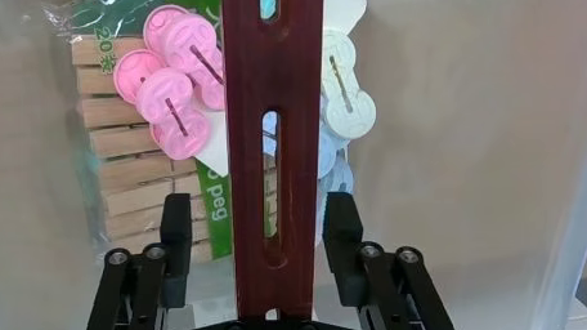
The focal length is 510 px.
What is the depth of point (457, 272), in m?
0.351
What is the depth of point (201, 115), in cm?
22.5
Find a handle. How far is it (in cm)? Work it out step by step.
Position in the image: (272, 45)
Endpoints: (225, 85), (319, 85)
Apparent size = 319 - 225 = 94 px
True size ≈ 2.1 cm
Distance from the camera = focal length × true size / apparent size = 510 × 2.1 / 94 = 11.4 cm
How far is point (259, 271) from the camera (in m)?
0.128
